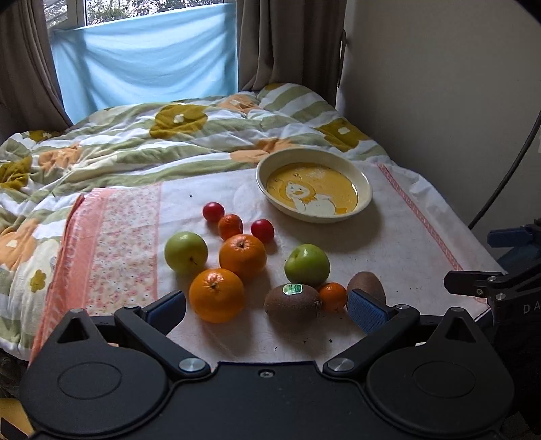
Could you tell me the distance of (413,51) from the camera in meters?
0.729

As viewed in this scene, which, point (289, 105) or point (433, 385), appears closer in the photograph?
point (433, 385)

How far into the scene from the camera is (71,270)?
298 millimetres

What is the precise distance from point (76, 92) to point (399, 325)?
184.2 cm

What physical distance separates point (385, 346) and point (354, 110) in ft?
4.901

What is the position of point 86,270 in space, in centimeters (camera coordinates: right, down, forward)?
(-26.8, 5.3, 30.2)

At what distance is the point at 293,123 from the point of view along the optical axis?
93.3 centimetres

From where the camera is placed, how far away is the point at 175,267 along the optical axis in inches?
11.39

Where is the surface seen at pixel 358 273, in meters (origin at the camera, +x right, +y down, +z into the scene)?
(0.114, 0.048, 0.298)

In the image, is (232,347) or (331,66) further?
(331,66)

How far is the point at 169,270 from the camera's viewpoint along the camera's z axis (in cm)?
31.6

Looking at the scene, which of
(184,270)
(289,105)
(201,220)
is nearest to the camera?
(184,270)

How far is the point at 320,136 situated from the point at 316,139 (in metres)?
0.042

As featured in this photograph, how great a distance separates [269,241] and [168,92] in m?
1.432

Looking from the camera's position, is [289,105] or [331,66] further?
[331,66]

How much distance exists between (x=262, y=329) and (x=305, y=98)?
1133mm

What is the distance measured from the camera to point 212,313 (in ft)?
0.814

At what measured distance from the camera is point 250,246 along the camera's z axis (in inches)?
11.68

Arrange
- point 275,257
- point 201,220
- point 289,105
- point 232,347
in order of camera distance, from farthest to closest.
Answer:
point 289,105 > point 201,220 > point 275,257 > point 232,347

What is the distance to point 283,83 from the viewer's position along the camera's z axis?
1.152 metres

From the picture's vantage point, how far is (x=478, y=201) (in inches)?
26.20

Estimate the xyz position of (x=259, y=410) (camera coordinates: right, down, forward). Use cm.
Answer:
(-0.2, 3.9, 4.7)

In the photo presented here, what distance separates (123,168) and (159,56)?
90.4cm
